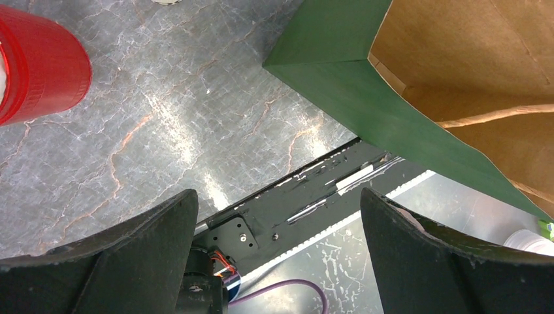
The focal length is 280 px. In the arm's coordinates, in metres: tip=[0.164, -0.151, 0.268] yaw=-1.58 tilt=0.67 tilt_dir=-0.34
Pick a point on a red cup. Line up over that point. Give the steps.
Red cup: pixel (36, 65)
Where the gripper would land: (232, 126)
Gap right in the image ≈ -0.163 m
Gap up in the image ≈ 0.072 m
Image right, in the arm's axes = (cos(yaw), sin(yaw)) = (cos(-1.58), sin(-1.58)) = (-0.009, -1.000)
Image up, in the arm's axes = (-sin(yaw), cos(yaw)) = (1.000, -0.009)
Move = gap right · image right + gap up · image up = -0.163 · (-0.009, -1.000) + 0.072 · (1.000, -0.009) = (0.073, 0.162) m
Goal = tip + move = (0.164, -0.151) + (0.073, 0.162) = (0.237, 0.011) m
Length of the move = √(0.073² + 0.162²) = 0.178 m
Already lined up (within 0.02 m)? 0.178 ≥ 0.02, so no
